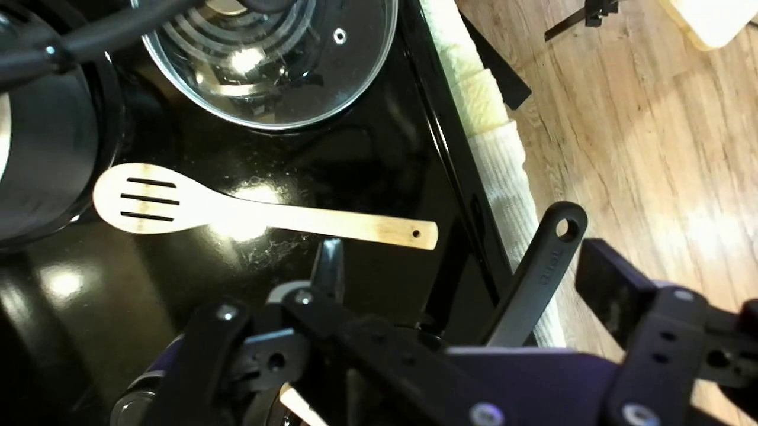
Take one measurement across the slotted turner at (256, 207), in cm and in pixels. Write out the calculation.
True span ≈ 29.8 cm
Endpoints: (93, 194), (434, 223)
Span in the image = √((434 - 93)² + (223 - 194)²) = 342 px
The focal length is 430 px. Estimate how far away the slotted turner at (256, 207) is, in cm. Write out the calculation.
Depth = focal length × true span / span in the image = 430 × 29.8 / 342 = 37.5 cm
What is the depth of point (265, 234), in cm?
40.0
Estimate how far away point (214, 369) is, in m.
0.088
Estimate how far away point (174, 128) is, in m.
0.384
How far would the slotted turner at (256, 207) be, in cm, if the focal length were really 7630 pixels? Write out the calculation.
Depth = focal length × true span / span in the image = 7630 × 29.8 / 342 = 664.8 cm
